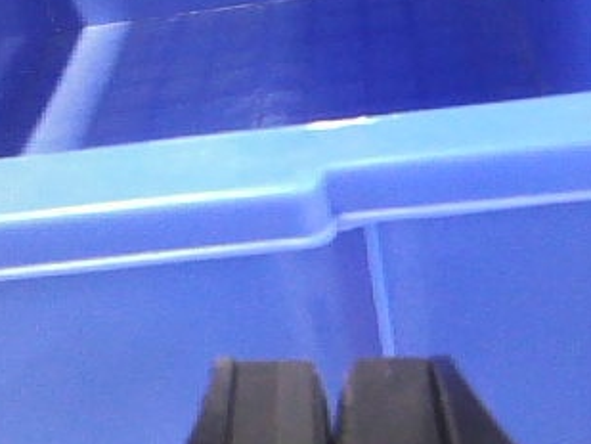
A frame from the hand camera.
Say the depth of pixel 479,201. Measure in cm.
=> The camera is 18.6 centimetres from pixel 479,201.
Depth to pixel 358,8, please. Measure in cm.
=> It's roughly 60.7 centimetres from the lens.
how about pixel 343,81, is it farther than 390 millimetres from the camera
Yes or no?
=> yes
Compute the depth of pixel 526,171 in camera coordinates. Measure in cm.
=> 18.1 centimetres, roughly.
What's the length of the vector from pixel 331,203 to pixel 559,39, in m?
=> Roughly 0.287 metres.
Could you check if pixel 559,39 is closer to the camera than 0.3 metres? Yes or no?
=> no
